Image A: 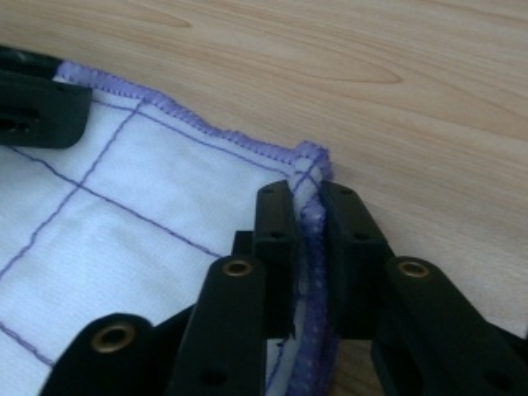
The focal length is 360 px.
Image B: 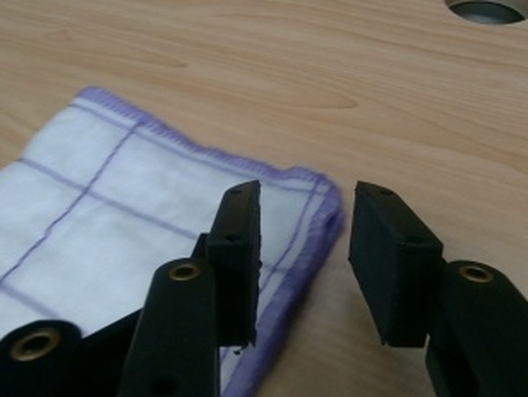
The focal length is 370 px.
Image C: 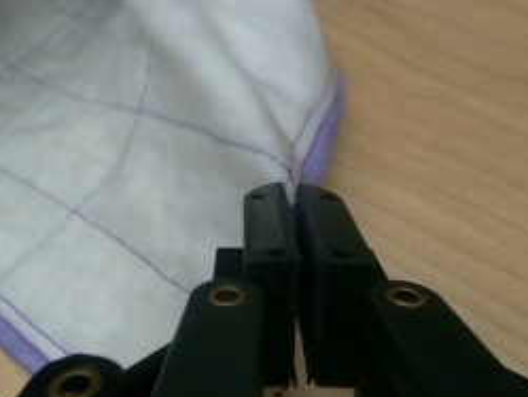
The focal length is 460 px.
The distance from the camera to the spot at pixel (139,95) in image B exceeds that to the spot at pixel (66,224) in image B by 5.4 centimeters.
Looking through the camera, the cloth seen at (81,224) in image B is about 14.7 centimeters away.
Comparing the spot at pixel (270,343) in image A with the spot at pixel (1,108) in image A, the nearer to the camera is the spot at pixel (270,343) in image A.
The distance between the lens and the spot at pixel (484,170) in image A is 11.8 centimeters.
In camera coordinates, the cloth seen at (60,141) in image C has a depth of 18.9 centimeters.
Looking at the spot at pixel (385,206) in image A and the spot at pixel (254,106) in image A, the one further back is the spot at pixel (254,106) in image A.
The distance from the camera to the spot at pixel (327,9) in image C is 24.4 centimeters.
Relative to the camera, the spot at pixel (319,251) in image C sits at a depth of 7.9 centimeters.
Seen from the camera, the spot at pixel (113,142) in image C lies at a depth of 18.1 centimeters.
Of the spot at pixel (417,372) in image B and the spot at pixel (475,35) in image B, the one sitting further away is the spot at pixel (475,35) in image B.
